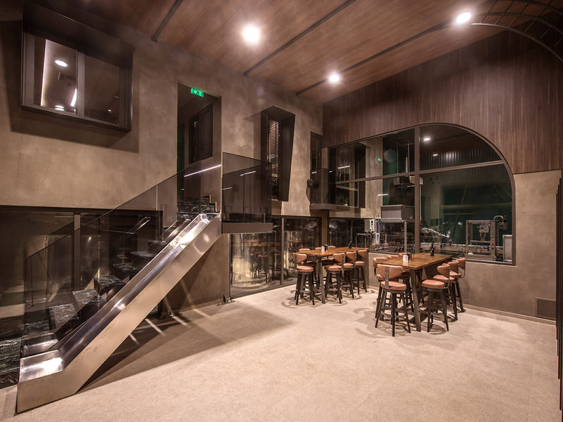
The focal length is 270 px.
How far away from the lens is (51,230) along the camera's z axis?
3.99 m

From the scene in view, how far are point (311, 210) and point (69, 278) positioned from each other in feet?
19.5

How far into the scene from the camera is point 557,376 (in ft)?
9.47

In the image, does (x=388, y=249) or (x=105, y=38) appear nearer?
(x=105, y=38)

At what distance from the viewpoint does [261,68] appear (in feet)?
20.3

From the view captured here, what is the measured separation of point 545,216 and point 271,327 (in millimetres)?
5052

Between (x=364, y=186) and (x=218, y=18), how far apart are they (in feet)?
19.0

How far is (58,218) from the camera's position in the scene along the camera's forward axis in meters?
4.04

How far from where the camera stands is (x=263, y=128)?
6.63m

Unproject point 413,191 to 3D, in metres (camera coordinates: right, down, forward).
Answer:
(3.33, -0.49, 6.84)

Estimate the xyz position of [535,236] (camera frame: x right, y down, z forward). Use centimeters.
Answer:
(448, 46, 475)

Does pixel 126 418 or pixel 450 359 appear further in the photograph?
pixel 450 359

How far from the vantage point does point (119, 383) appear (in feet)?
9.14

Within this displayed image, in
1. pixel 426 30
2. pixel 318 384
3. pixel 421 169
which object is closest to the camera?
pixel 318 384

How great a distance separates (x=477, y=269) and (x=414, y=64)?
15.4 ft

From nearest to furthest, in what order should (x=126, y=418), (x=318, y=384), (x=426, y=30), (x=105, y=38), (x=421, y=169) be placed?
(x=126, y=418) < (x=318, y=384) < (x=105, y=38) < (x=426, y=30) < (x=421, y=169)

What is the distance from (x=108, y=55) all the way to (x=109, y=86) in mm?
449

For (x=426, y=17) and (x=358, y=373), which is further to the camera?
(x=426, y=17)

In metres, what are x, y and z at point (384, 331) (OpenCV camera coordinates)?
(1.57, 1.83, 4.11)

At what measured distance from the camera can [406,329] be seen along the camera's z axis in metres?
4.20

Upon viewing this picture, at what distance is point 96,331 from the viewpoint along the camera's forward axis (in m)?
2.90

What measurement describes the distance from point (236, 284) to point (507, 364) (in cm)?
491

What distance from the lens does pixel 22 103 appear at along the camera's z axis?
351 centimetres
